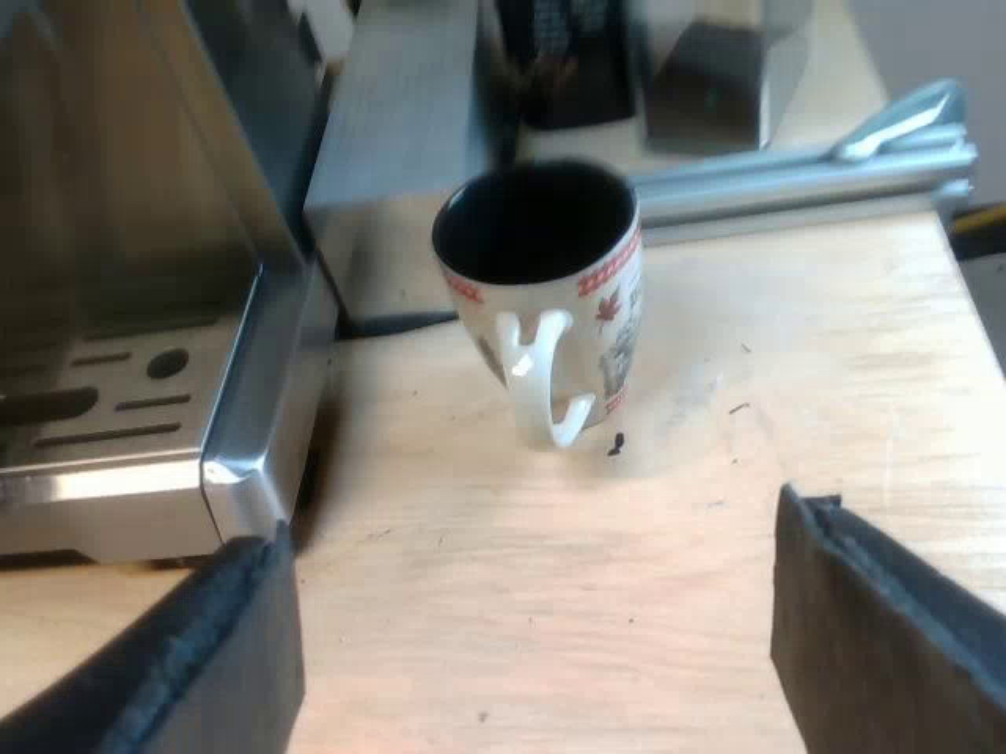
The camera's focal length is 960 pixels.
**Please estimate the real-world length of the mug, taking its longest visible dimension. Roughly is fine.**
Roughly 12cm.

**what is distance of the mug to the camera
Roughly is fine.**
Close to 35cm.

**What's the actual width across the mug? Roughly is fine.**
8cm or so.

